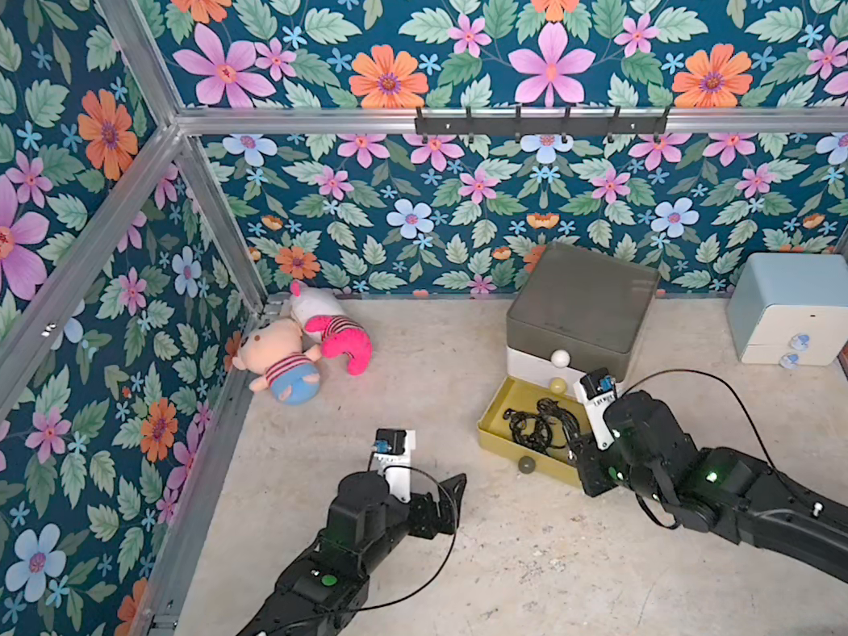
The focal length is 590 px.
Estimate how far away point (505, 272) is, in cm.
122.1
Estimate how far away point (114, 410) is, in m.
0.855
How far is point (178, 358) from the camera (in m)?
1.011
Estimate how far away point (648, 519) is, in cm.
68.8
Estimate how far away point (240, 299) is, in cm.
122.7
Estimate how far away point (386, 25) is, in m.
0.845
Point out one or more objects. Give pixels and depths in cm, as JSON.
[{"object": "black hook rail", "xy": [566, 126], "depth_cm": 93.9}, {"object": "pink white plush toy", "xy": [323, 316], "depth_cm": 105.8}, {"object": "blue pig plush toy", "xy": [273, 347], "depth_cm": 105.3}]
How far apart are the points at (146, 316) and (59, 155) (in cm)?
26.4
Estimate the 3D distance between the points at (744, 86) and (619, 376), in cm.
49.4
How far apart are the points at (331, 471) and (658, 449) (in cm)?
60.3
